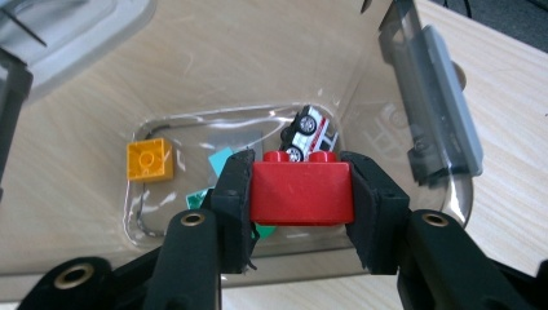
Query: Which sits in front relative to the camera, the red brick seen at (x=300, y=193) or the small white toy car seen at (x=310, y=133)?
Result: the red brick
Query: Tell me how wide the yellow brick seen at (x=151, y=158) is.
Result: 3.7 centimetres
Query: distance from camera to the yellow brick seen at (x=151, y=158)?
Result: 23.8 centimetres
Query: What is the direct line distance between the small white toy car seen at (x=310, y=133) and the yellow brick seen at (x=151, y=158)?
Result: 13.5 centimetres
